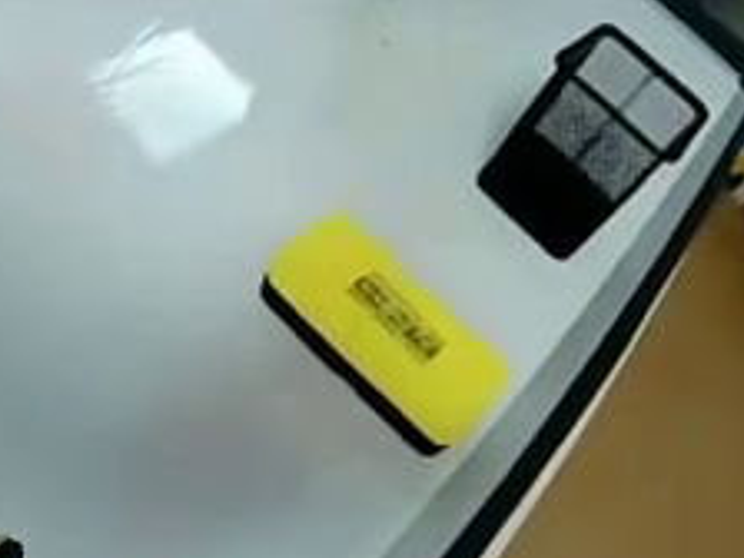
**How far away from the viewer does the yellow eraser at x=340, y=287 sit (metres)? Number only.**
0.293

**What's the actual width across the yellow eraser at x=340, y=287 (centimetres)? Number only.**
5.3

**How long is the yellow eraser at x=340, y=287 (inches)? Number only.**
4.3

